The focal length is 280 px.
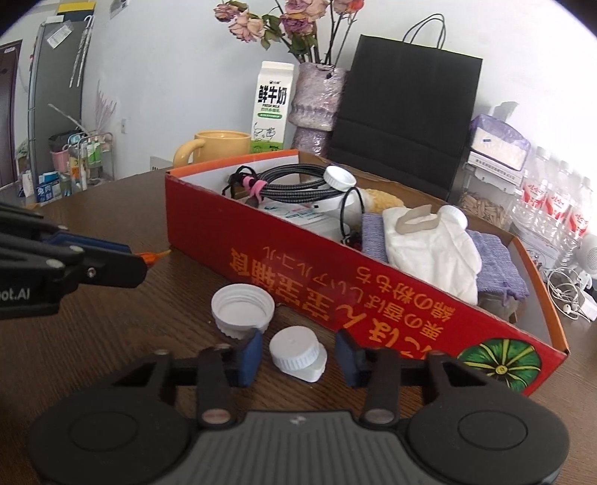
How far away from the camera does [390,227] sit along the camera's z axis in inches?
8.49

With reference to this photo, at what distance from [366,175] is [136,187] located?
348 millimetres

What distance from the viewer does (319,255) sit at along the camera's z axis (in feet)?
0.528

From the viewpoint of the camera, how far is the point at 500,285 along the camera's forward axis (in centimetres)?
16.9

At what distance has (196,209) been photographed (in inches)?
8.00

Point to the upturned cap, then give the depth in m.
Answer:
(243, 308), 0.179 m

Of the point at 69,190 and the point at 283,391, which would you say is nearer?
the point at 283,391

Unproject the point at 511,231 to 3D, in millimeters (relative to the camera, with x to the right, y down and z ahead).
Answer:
(384, -68, 392)

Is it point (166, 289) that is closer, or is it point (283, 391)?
point (283, 391)

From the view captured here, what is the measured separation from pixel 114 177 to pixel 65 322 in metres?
1.751

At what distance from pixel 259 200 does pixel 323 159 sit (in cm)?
16.6

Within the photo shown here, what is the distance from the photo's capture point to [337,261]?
15.7cm

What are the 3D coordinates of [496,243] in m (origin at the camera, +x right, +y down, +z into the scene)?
(0.188, -0.025, 0.216)

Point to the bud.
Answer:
(155, 257)

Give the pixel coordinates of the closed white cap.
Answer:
(297, 353)

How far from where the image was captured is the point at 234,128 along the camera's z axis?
2.593ft

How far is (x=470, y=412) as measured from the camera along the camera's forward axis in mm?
50

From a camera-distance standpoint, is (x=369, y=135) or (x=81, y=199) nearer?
(x=81, y=199)

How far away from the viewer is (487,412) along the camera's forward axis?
0.160 ft

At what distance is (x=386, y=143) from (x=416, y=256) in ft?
1.211
